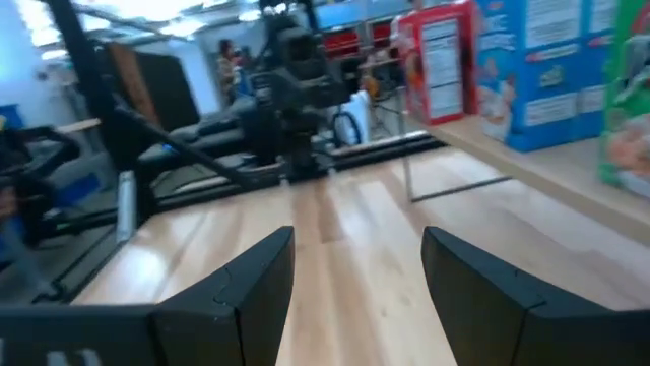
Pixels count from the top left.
[request] how far away is pixel (607,233) from pixel (328,70)
Measure in inches.
[reply] 17.3 inches
[request] More than 59 inches between the camera and pixel (263,207)? Answer yes or no.
[reply] No
[request] In this picture, how far from the camera is pixel (588,294) in inches?
[reply] 11.7 inches
[request] Could you estimate how far pixel (170,259) is from the camera in inches?
[reply] 20.6 inches
[request] Tell me by how much pixel (607,233) is farther from the camera than pixel (538,186). Measure in inches.
[reply] 6.1 inches
